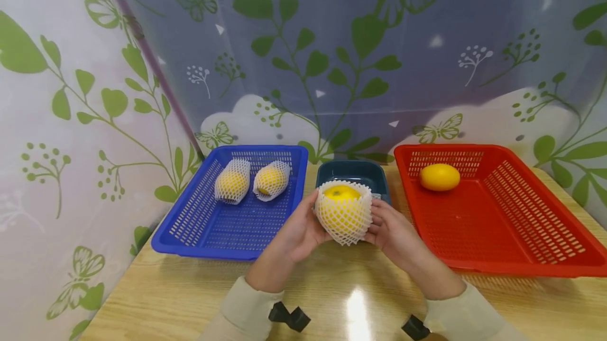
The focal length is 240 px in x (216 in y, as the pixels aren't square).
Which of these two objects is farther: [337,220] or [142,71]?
[142,71]

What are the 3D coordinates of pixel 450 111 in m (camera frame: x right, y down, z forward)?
(0.349, -0.158, 0.569)

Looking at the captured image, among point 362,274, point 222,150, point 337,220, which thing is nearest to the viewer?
point 337,220

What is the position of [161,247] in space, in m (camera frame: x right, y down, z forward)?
(-0.259, 0.155, 0.433)

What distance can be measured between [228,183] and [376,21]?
19.48 inches

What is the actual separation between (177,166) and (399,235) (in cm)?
59.3

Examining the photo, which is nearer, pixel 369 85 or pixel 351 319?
pixel 351 319

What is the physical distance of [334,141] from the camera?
672mm

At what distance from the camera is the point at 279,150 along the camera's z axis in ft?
2.171

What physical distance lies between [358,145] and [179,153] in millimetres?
501

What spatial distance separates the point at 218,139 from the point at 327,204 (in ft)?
1.611

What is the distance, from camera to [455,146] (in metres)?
0.605

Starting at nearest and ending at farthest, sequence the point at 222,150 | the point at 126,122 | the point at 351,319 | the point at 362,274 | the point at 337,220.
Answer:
1. the point at 337,220
2. the point at 351,319
3. the point at 362,274
4. the point at 126,122
5. the point at 222,150

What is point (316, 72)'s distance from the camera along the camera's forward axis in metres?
0.540

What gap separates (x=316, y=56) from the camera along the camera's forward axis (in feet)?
1.703

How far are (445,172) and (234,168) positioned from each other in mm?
518

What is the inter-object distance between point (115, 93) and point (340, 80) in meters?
0.473

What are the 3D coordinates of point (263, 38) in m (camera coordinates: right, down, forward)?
(-0.084, -0.311, 0.505)

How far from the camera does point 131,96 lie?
517 millimetres

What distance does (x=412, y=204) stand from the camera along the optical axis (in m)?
0.464

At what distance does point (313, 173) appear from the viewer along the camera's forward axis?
72.0 cm

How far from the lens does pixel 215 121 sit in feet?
2.216

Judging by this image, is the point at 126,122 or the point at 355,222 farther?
the point at 126,122
